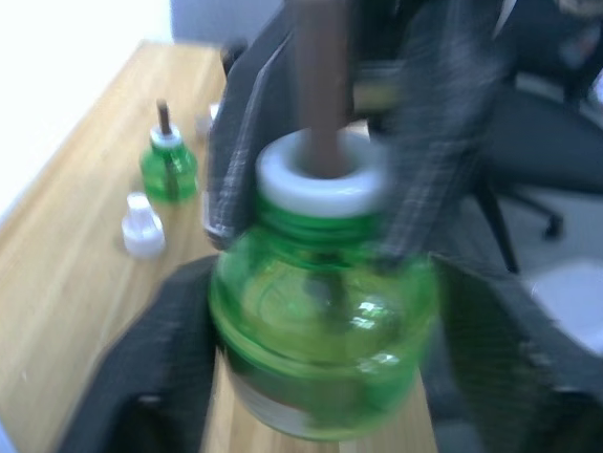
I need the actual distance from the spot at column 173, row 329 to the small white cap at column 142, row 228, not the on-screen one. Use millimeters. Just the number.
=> 268
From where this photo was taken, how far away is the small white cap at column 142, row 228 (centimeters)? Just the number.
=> 31.2
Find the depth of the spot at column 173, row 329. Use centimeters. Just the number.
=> 6.5
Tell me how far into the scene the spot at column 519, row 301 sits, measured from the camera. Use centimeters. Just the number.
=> 7.0
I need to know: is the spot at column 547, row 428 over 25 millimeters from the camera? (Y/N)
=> Y
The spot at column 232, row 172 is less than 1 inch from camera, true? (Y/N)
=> N
